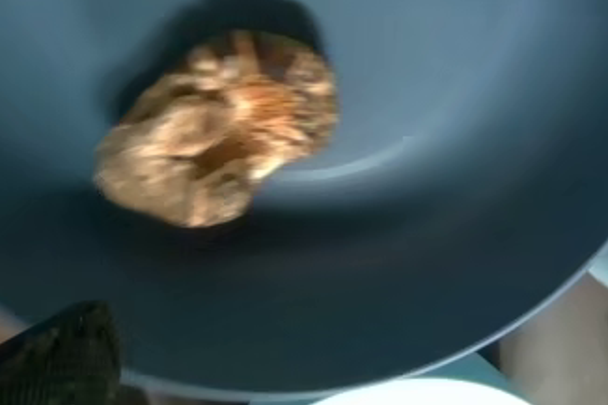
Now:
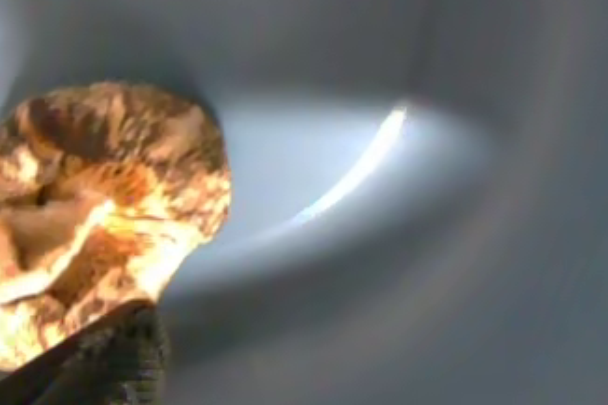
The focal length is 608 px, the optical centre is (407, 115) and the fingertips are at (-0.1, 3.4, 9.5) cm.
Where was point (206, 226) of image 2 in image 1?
[312, 146]
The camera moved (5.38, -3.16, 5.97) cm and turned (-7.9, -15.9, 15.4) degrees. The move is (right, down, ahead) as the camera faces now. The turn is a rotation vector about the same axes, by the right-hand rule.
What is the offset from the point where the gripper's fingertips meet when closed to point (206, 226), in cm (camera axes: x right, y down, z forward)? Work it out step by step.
Same point in image 1: (312, 146)
Lens distortion: small
Corrected for the turn = (312, 146) rotated by (7.9, 15.9, -15.4) degrees = (480, 64)
Parallax in x = 480 − 206 = 274 px
Pixels from centre = 480 − 407 = 73 px
Depth = (focal length × move right − pixels from centre × move ahead) ÷ parallax = (608 × 5.38 − 73 × 5.97) ÷ 274 = (3271.04 − 435.81) ÷ 274 = 2835.23 ÷ 274 = 10.3 cm
Right of the camera = (x − centre x) × depth ÷ focal length = (206 − 407) × 10.3 ÷ 608 = -3.4 cm
Down from the camera = (y − centre y) × depth ÷ focal length = (226 − 115) × 10.3 ÷ 608 = 1.9 cm
From the fingertips = (right, down, depth) − fingertips = (-3.4, 1.9, 10.3) − (-0.1, 3.4, 9.5) = (-3.3, -1.5, 0.8) cm
Between the fingers? maybe
